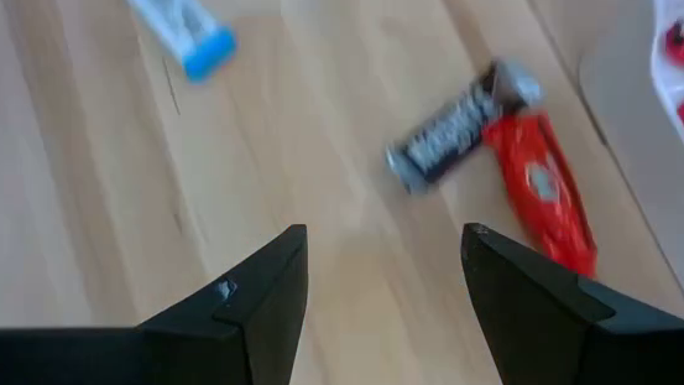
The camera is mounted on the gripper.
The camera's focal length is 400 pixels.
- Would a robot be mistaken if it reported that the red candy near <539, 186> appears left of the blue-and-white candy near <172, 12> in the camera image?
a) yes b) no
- a) yes
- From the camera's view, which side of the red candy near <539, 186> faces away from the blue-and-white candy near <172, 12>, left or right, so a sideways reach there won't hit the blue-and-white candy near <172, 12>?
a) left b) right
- b) right
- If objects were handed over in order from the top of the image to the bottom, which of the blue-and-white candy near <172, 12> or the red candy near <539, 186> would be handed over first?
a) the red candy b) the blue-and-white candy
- b) the blue-and-white candy
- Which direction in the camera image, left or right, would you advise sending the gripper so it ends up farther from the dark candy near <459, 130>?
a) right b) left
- b) left
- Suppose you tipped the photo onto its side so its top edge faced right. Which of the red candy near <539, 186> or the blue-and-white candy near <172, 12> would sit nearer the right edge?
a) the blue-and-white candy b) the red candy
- a) the blue-and-white candy
